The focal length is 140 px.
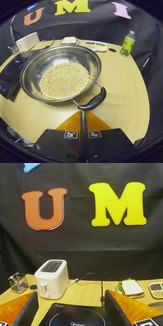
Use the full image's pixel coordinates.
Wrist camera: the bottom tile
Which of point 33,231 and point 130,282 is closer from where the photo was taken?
point 130,282

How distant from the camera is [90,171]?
69.5cm

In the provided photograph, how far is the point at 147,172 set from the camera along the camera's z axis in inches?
25.79

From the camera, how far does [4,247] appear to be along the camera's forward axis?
869 mm

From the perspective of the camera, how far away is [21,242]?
0.85 meters

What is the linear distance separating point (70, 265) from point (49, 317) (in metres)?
0.47

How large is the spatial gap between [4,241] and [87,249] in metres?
0.60

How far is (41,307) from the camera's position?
53.6cm

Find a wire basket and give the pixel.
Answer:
(18,282)

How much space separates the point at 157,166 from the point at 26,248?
109.8 centimetres

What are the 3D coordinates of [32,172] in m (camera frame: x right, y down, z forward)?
(-0.324, -0.538, 0.722)

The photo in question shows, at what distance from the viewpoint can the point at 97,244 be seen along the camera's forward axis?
81.6cm

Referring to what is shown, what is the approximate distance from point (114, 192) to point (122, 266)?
0.52 meters

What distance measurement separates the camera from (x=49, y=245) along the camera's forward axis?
33.15 inches

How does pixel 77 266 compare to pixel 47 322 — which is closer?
pixel 47 322

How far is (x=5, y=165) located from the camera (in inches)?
27.79

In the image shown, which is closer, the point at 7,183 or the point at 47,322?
the point at 47,322

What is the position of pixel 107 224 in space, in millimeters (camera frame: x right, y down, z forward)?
(159, -135, 781)
